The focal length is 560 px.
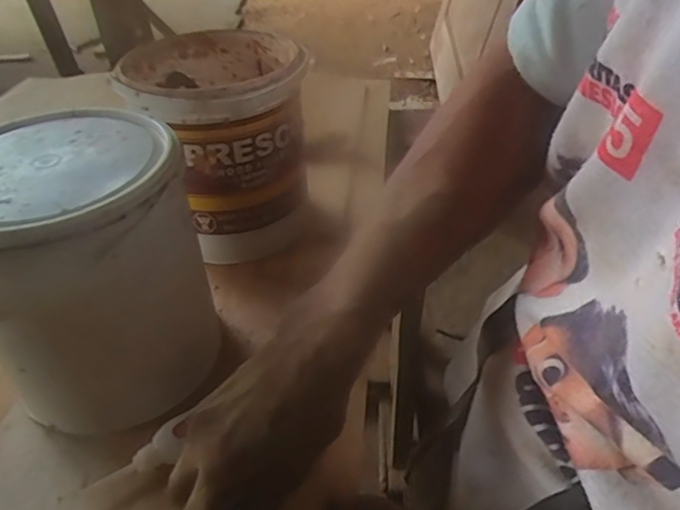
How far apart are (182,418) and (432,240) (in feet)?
0.757

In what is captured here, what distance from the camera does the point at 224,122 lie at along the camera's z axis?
48.8cm

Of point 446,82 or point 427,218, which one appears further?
point 446,82

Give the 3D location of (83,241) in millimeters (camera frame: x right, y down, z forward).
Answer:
(-152, -8, 324)

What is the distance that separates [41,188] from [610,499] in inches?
14.28

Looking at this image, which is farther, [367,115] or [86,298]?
[367,115]

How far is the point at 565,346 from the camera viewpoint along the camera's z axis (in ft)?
0.906

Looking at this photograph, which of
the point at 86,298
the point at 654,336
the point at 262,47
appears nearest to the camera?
the point at 654,336

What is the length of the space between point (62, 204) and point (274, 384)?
0.555 ft

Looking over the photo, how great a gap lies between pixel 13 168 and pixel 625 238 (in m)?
0.369

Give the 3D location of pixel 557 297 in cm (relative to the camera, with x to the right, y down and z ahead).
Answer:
(11.9, 2.3, 31.1)

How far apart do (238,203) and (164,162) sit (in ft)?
0.609

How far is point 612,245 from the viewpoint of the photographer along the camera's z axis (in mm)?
255

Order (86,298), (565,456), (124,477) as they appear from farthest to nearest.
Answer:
1. (124,477)
2. (86,298)
3. (565,456)

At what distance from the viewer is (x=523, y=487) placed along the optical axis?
0.335 m

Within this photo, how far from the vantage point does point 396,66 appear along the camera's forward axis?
270.4 cm

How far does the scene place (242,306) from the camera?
21.47 inches

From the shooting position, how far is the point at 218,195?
1.757 feet

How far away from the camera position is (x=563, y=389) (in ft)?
0.947

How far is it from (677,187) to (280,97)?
0.369 metres

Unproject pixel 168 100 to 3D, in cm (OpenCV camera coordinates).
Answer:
(-14.6, -13.2, 46.8)

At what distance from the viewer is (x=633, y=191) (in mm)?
222

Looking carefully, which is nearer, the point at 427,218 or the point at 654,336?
the point at 654,336
